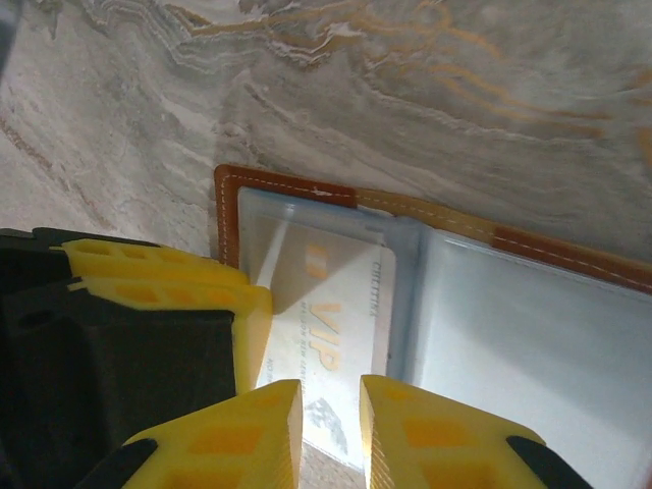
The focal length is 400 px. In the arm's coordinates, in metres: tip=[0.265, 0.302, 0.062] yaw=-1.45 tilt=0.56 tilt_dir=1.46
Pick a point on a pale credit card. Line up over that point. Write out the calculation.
Pale credit card: at (329, 280)
Going straight down, the gripper lands at: (386, 333)
Offset right in the image ≈ -0.020 m
Offset up in the image ≈ 0.012 m
Image right, in the arm's axes = (cos(yaw), sin(yaw)) = (cos(-1.45), sin(-1.45)) = (0.121, -0.993)
Image up, in the arm's axes = (-sin(yaw), cos(yaw)) = (0.993, 0.121)
Move = offset right × image right + offset up × image up = -0.020 × (0.121, -0.993) + 0.012 × (0.993, 0.121) = (0.009, 0.021) m
Target = tip + move = (0.265, 0.302) + (0.009, 0.021) = (0.274, 0.323) m
Length of the move = √(0.009² + 0.021²) = 0.023 m
Already lined up (within 0.02 m)? 0.023 ≥ 0.02, so no
